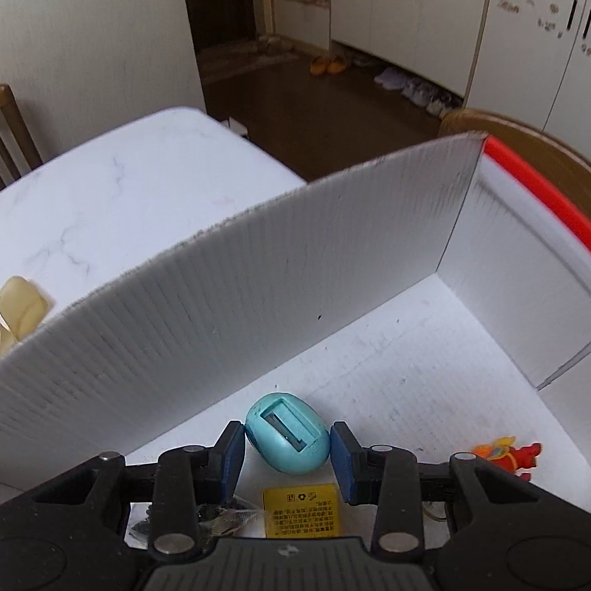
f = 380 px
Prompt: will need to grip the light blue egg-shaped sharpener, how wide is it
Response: 3.6 centimeters

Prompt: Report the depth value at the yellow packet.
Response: 14.3 centimeters

